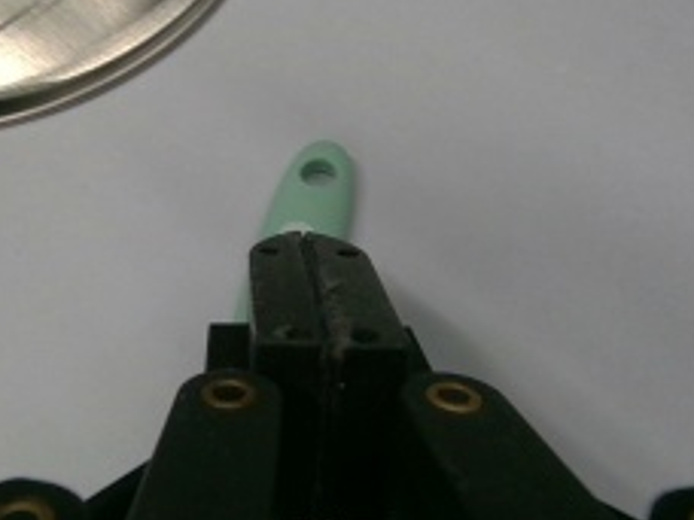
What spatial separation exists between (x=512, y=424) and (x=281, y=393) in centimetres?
2.4

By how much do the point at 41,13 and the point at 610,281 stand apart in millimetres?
143

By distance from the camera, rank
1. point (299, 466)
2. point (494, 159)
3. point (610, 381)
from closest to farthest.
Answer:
1. point (299, 466)
2. point (610, 381)
3. point (494, 159)

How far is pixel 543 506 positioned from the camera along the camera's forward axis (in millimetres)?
57

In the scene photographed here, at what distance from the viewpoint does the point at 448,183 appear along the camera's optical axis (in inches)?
5.44

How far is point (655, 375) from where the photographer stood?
4.80 inches

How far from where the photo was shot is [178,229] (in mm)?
133

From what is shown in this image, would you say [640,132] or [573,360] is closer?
[573,360]

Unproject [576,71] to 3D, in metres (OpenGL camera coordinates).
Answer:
(0.049, 0.041, -0.152)

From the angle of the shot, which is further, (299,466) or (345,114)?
(345,114)

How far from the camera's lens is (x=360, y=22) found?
0.519 feet

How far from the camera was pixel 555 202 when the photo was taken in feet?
0.45

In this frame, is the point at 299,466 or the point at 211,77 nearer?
the point at 299,466

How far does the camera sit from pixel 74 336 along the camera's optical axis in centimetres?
12.2

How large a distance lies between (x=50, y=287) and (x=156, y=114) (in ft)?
0.15

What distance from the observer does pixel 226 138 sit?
143 millimetres

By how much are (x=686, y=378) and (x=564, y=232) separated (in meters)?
0.03

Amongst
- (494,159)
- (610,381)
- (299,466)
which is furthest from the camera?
(494,159)

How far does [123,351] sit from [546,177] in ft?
0.29

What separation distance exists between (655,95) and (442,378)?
0.335 ft

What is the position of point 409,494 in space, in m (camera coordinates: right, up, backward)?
(0.006, -0.024, -0.071)

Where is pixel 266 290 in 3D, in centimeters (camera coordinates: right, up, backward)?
(-1.1, -0.4, -8.4)

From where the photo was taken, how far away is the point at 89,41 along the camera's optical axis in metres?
0.15
